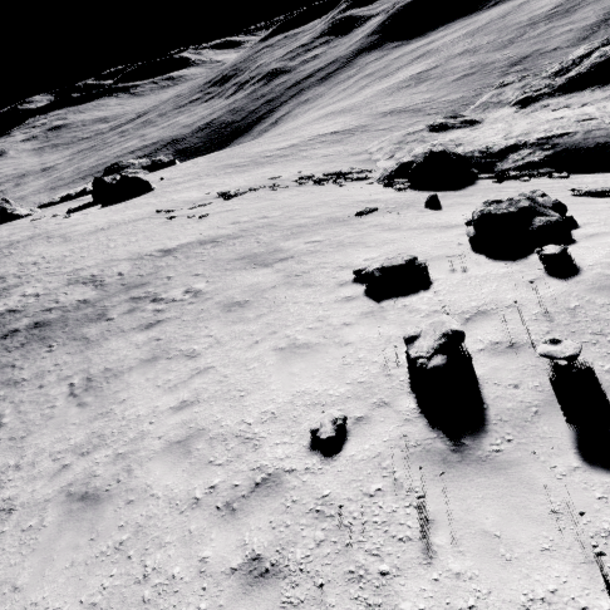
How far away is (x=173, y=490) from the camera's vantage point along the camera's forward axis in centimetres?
606

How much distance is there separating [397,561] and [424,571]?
26 cm

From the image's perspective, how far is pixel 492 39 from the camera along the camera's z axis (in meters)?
67.6

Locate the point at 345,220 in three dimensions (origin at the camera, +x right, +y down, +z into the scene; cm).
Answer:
(173, -356, 1631)

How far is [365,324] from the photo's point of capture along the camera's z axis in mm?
7983

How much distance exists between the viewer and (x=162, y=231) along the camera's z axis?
23179mm

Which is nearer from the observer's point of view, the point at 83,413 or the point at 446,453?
the point at 446,453

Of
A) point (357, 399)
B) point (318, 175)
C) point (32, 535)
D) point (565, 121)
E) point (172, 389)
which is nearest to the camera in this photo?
point (357, 399)

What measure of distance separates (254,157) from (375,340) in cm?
4581

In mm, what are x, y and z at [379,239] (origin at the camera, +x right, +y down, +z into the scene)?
(2417, -2142, 12542)

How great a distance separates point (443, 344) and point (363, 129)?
47564 millimetres

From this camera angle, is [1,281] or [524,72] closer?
[1,281]

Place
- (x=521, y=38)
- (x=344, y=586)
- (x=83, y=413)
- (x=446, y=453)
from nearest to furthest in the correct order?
(x=344, y=586)
(x=446, y=453)
(x=83, y=413)
(x=521, y=38)

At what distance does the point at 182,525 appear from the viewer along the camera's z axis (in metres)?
5.44

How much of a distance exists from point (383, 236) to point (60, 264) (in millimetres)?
17976

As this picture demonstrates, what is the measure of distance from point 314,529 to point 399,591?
3.79 ft

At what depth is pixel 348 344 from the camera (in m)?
7.55

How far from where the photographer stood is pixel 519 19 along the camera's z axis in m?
71.1

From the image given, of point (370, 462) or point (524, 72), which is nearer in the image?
point (370, 462)

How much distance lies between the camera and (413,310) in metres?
7.71

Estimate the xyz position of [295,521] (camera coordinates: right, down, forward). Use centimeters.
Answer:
(-8, 234, 464)

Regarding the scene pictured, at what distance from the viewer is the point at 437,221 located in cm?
1287

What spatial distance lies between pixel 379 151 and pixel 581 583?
36058 millimetres
